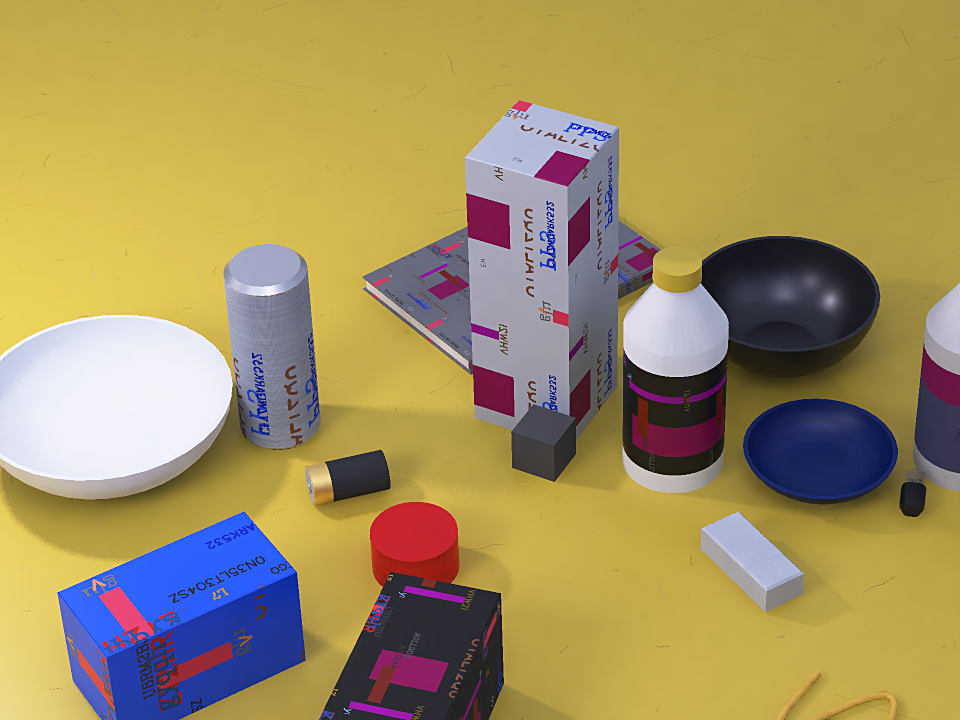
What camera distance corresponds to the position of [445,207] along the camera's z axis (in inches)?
75.94

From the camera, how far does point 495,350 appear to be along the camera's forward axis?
5.556 feet

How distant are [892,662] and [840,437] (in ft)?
0.650

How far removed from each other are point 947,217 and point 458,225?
0.354 m

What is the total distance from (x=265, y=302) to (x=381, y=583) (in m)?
0.189

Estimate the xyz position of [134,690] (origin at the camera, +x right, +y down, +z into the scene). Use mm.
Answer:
(-197, 188, 1500)

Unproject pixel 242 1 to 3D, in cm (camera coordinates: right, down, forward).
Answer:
(-19.5, -29.5, 216.4)

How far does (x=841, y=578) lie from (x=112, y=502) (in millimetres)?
465

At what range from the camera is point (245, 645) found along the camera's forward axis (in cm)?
153.2

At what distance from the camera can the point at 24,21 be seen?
2.149 meters

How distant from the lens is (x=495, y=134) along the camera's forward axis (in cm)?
162.7

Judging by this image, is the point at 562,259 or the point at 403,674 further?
the point at 562,259

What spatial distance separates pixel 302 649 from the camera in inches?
61.49

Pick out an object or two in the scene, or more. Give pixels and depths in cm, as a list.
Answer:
- bowl [791, 303]: 181.3 cm
- block [752, 561]: 159.7 cm

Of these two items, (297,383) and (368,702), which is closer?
(368,702)

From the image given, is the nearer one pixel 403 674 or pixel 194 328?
pixel 403 674

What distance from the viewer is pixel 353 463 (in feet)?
5.477

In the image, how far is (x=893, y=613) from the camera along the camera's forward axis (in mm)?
1587
